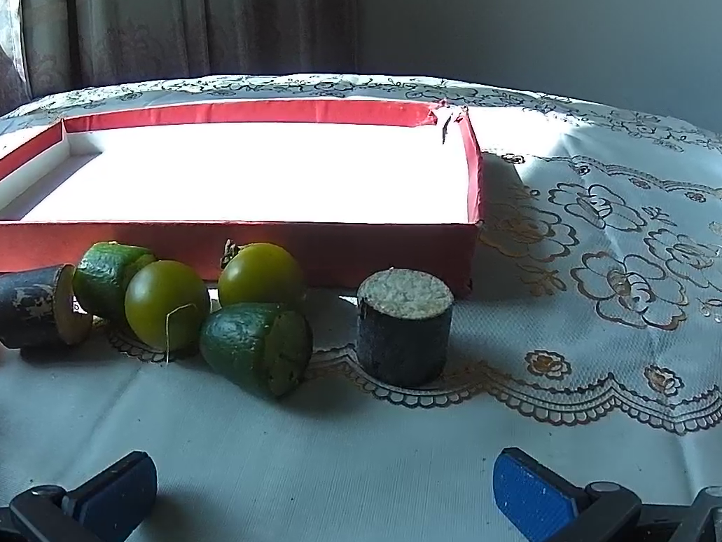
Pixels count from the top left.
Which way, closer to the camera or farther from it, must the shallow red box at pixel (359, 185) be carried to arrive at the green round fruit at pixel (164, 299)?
Closer.

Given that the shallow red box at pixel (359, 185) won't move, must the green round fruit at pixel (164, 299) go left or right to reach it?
Right.

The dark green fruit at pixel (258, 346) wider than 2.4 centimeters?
Yes.

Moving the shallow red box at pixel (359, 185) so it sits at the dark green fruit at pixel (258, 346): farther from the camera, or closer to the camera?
Closer.

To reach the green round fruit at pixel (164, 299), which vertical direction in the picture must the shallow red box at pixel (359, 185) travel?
Down.

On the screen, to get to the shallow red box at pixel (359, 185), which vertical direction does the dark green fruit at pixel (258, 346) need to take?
Up.

